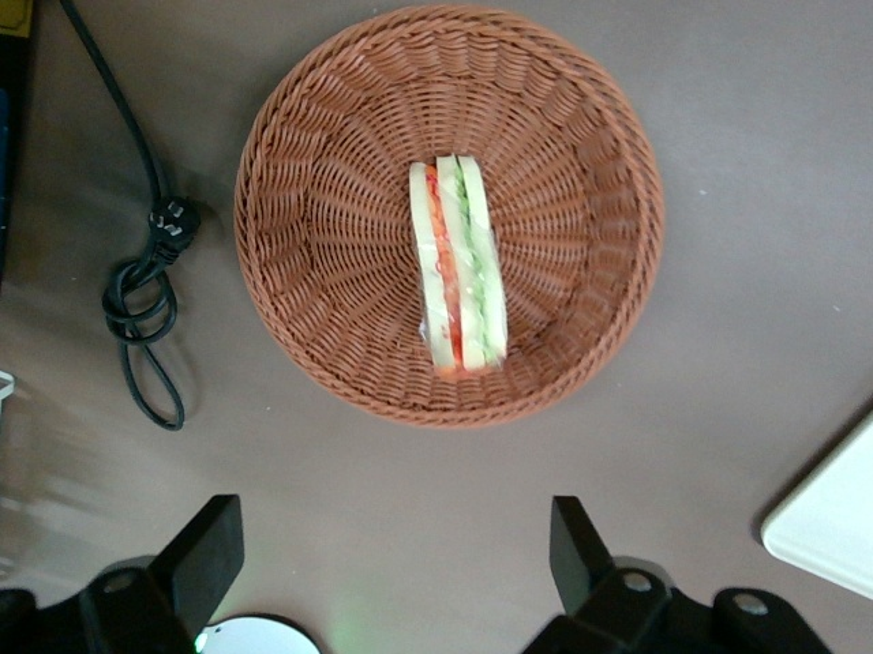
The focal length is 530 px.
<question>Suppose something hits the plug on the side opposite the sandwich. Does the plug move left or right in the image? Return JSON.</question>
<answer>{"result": "right"}</answer>
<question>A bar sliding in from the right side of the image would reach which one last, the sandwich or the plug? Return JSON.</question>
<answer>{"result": "the plug"}</answer>
